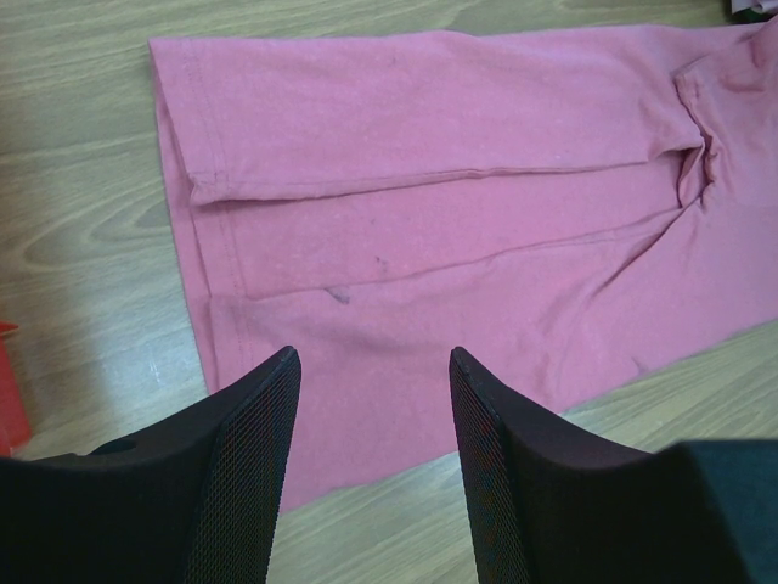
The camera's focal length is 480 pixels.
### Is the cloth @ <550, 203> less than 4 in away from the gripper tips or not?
no

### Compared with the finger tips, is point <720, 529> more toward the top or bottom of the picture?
bottom

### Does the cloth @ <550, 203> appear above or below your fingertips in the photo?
above

